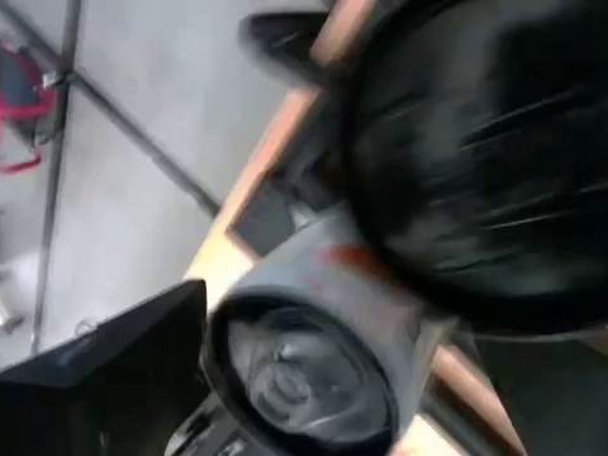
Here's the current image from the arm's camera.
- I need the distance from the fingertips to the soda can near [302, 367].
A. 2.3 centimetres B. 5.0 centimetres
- A
